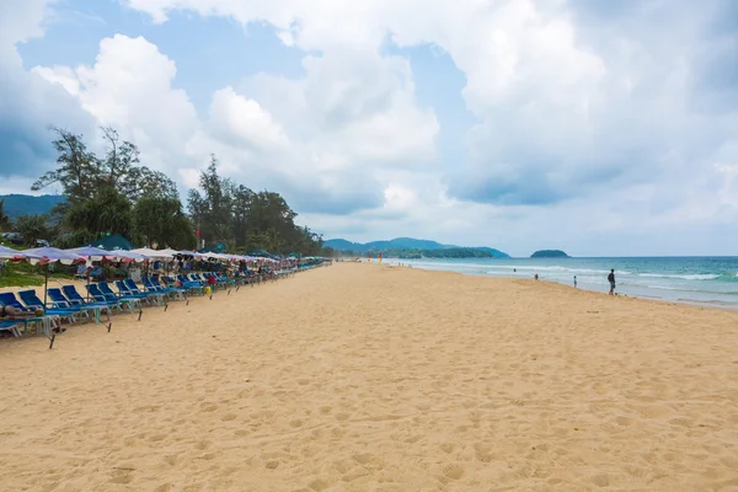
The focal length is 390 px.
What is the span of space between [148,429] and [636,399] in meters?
5.28

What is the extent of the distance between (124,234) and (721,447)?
31074mm

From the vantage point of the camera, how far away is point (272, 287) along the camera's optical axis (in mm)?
22656

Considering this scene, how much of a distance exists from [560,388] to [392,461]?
281cm

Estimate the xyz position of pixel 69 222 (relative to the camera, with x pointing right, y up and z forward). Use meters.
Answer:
(-19.68, 1.58, 25.83)

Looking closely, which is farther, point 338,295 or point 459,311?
point 338,295

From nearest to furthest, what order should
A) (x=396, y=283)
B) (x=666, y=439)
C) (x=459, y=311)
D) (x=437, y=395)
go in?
(x=666, y=439)
(x=437, y=395)
(x=459, y=311)
(x=396, y=283)

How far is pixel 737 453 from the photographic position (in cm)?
326

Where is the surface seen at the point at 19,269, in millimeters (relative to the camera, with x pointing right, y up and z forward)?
(-17958, -1231, 20172)

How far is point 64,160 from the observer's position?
36188 millimetres

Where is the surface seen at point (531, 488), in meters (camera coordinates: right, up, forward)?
(1.16, -1.73, 2.79)

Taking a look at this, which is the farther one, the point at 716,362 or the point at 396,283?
the point at 396,283

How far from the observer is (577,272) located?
5531cm

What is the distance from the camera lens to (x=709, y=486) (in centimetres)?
280

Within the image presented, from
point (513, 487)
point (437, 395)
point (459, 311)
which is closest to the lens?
point (513, 487)

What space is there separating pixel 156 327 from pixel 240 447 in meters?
7.29

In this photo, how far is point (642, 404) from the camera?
14.3ft

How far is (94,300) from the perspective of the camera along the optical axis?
39.4ft

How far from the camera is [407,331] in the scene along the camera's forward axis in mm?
8602

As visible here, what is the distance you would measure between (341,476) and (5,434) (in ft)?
11.1

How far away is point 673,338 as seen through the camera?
764 centimetres

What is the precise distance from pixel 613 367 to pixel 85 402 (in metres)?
7.04

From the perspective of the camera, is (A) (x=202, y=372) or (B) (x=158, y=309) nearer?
(A) (x=202, y=372)
